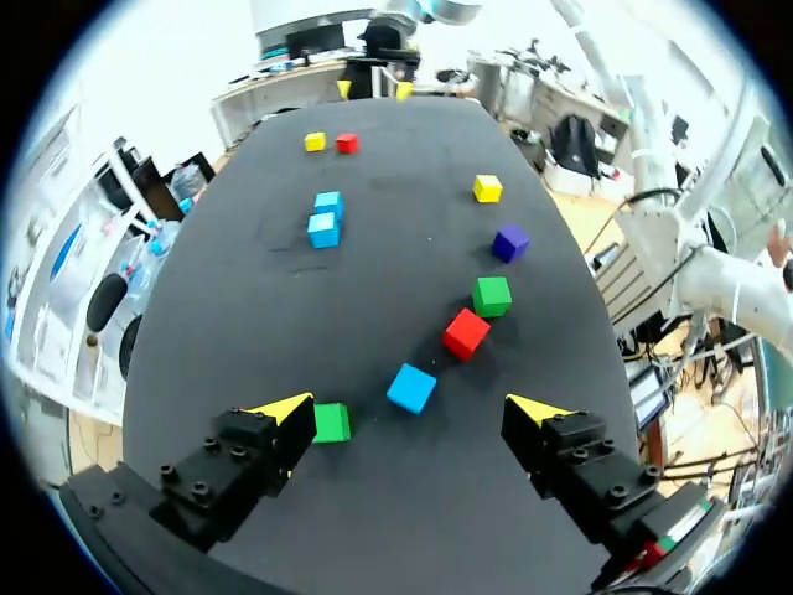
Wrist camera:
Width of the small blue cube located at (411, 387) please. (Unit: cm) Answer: 2.9 cm.
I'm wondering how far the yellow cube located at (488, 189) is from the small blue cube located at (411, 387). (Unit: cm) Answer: 28.3 cm.
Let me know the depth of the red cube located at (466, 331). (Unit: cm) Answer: 22.2 cm.
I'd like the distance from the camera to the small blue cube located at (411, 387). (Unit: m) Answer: 0.199 m.
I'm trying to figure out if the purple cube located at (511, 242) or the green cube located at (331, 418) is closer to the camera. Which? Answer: The green cube.
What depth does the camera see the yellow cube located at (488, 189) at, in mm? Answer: 328 mm.
